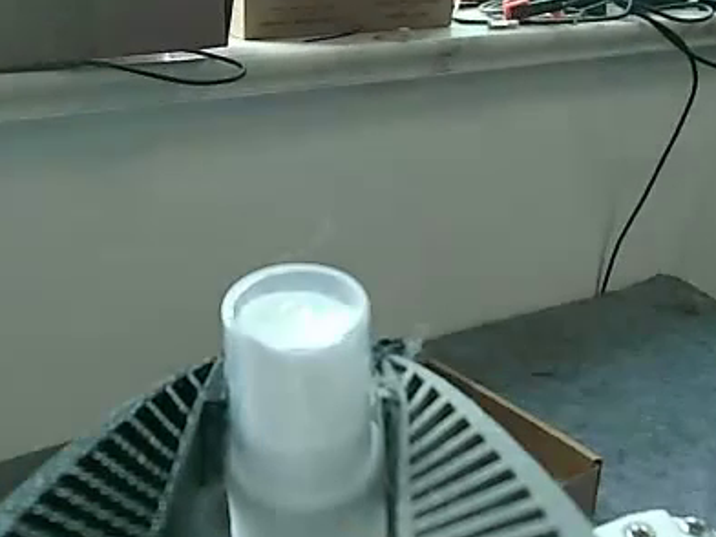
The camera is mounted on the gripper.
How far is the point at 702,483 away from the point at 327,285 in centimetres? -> 47.5 centimeters
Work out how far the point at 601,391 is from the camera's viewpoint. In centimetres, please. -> 63.6 centimeters
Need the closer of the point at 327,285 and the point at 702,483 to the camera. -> the point at 327,285
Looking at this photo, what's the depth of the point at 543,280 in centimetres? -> 79.1 centimeters
